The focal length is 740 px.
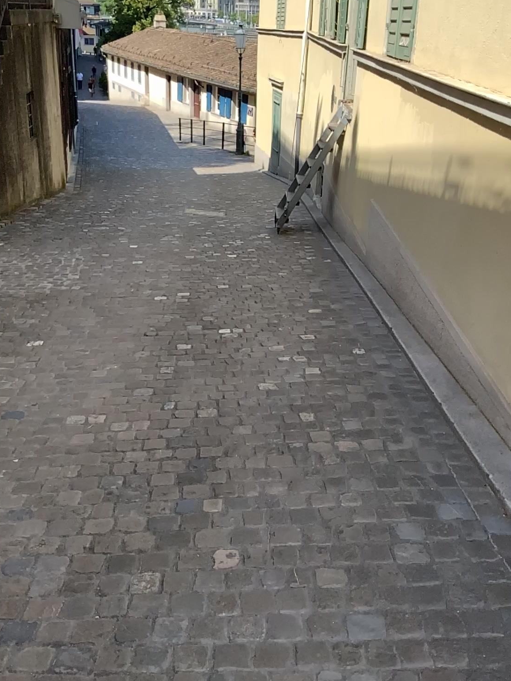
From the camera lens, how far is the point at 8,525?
2.60 metres

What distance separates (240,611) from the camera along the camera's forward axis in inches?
84.1

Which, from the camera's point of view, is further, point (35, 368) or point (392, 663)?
point (35, 368)

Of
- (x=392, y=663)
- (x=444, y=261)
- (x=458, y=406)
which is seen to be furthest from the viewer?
(x=444, y=261)

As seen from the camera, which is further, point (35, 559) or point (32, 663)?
point (35, 559)

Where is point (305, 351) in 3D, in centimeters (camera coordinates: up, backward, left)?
(-6, -432, -30)

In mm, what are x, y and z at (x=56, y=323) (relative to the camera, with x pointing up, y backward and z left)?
(110, -4853, 1297)

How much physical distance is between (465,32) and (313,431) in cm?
206

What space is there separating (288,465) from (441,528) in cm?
69

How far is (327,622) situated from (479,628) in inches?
16.4

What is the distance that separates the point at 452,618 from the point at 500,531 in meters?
0.49

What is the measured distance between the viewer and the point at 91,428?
334 centimetres

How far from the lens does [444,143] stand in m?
3.98

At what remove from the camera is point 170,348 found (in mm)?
4390

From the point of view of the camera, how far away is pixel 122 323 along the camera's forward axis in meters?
4.85

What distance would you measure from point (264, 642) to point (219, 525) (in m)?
0.59

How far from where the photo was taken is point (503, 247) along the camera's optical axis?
10.3ft

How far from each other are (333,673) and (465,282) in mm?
2201

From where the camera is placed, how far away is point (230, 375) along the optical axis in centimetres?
395

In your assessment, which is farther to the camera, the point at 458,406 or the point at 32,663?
the point at 458,406

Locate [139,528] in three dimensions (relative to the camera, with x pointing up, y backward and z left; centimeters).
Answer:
(-64, -255, 39)

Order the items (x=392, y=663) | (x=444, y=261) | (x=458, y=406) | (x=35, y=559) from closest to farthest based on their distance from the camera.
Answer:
(x=392, y=663)
(x=35, y=559)
(x=458, y=406)
(x=444, y=261)

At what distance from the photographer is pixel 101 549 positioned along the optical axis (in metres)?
2.44
